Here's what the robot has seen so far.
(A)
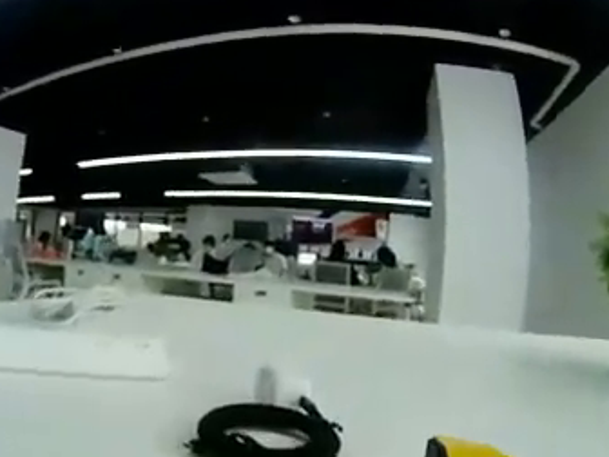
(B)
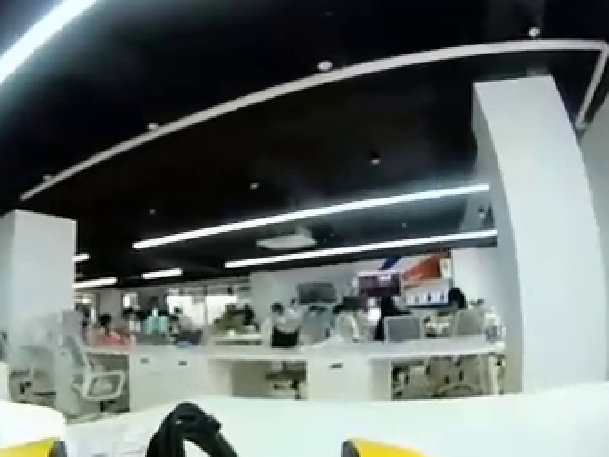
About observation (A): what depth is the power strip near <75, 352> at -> Roughly 0.33 m.
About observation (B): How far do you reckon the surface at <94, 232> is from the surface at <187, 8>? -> Roughly 4.01 m.
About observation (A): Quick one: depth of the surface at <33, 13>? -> Roughly 2.34 m.
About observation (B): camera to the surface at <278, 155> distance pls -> Roughly 4.11 m.
